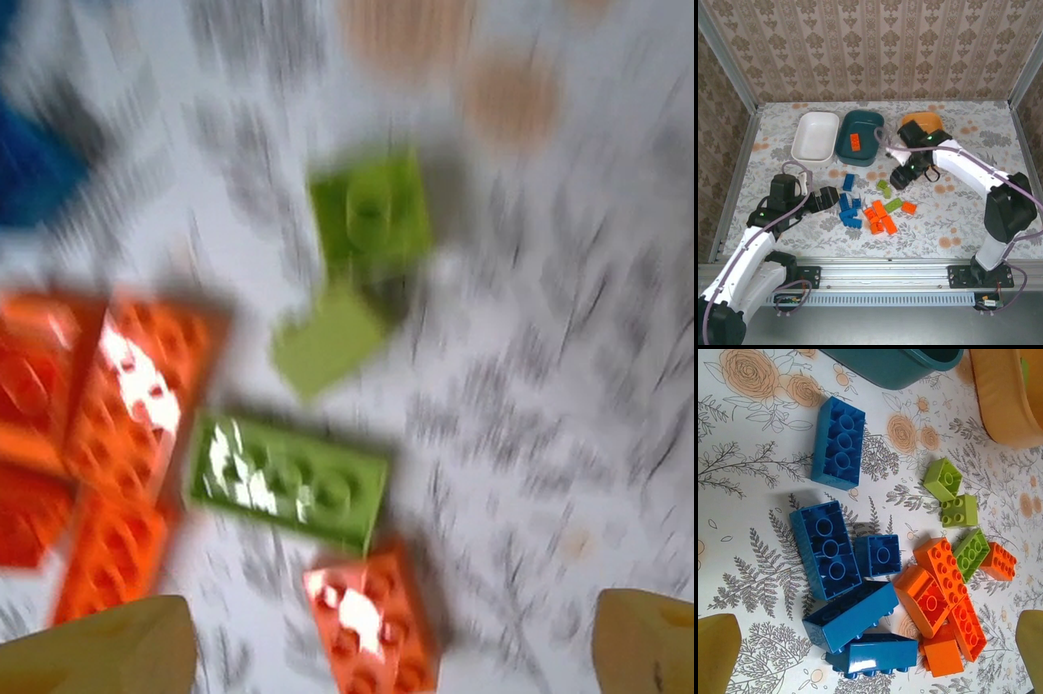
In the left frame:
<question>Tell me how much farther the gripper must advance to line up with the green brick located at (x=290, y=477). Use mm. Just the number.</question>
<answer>103</answer>
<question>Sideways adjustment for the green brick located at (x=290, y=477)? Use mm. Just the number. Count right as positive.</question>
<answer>-32</answer>
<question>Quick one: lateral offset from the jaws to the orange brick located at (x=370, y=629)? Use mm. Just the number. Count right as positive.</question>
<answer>-6</answer>
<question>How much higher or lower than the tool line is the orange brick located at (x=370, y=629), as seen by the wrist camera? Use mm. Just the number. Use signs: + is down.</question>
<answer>86</answer>
